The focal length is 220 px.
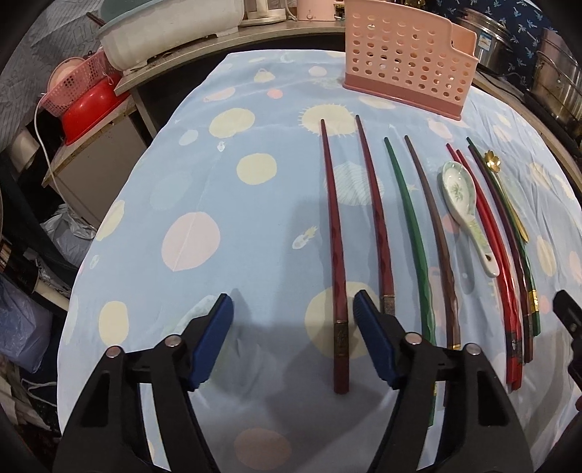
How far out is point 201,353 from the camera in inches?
2.77

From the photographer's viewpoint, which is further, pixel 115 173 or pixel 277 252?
pixel 115 173

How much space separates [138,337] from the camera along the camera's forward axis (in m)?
0.108

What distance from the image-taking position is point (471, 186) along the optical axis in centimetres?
14.7

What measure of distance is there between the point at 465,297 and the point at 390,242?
6.7cm

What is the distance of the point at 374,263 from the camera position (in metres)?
0.131

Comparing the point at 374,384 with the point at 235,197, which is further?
the point at 235,197

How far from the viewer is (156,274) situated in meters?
0.131

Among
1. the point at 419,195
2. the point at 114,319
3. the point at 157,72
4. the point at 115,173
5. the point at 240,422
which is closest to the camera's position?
the point at 240,422

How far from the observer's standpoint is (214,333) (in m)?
0.087

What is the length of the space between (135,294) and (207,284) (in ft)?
0.188

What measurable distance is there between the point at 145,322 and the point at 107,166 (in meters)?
0.572

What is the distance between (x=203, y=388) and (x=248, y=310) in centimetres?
5.3

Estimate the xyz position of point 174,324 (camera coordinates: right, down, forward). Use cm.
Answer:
(-7.0, 5.3, 11.3)

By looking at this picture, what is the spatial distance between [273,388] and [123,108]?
0.650 meters

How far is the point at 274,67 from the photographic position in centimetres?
29.6

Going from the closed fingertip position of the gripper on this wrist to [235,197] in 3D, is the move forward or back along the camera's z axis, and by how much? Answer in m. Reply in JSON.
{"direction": "forward", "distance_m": 0.034}

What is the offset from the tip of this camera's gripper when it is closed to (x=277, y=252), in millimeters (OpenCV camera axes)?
(-8, -25, 8)

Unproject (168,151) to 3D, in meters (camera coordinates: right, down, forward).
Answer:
(-0.133, -0.092, 0.204)

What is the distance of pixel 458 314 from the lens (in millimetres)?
106

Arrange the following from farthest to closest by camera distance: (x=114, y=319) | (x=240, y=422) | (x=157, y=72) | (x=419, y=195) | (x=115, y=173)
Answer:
1. (x=115, y=173)
2. (x=157, y=72)
3. (x=419, y=195)
4. (x=114, y=319)
5. (x=240, y=422)

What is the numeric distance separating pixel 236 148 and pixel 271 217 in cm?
8.9

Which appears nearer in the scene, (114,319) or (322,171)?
(114,319)

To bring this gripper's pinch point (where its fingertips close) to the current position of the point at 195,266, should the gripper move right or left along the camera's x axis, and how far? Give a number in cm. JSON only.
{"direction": "left", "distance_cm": 6.2}

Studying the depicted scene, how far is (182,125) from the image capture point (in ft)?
0.750

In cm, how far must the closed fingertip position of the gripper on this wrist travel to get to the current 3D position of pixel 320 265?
2.5

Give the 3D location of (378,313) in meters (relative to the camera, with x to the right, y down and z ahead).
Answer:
(0.039, 0.034, 0.090)
